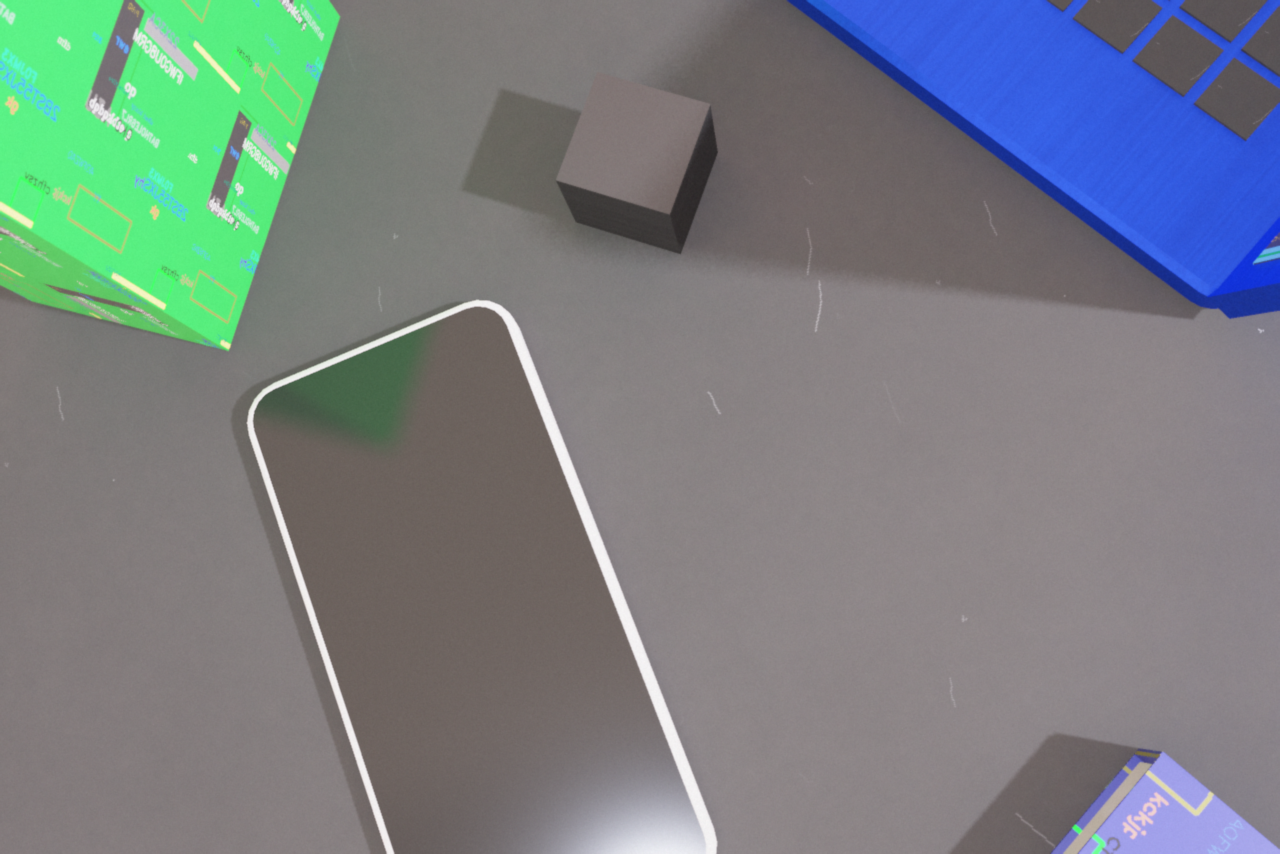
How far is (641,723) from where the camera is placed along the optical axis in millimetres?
330

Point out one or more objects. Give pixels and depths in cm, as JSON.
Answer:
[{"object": "cube", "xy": [638, 162], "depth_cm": 33.6}]

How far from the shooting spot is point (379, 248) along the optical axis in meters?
0.373

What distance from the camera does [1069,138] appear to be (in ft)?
1.126

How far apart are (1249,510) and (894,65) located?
145 millimetres

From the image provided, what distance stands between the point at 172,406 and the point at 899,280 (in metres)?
0.201

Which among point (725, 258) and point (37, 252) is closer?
point (37, 252)

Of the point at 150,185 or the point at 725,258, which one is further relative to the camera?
the point at 725,258

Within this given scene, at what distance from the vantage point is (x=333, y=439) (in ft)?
1.163

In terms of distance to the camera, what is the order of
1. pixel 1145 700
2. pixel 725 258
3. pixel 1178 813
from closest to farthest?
pixel 1178 813, pixel 1145 700, pixel 725 258

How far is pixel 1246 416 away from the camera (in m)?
0.336

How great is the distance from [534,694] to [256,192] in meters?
0.155

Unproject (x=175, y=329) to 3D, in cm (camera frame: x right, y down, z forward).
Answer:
(-12.4, -2.6, 35.9)

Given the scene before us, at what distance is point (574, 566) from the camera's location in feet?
1.116

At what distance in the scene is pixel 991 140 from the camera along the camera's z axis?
34.9cm

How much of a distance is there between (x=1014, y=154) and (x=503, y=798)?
0.684 feet

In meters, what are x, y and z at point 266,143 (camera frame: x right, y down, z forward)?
(-0.101, -0.077, 0.364)

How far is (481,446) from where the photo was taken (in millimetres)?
349
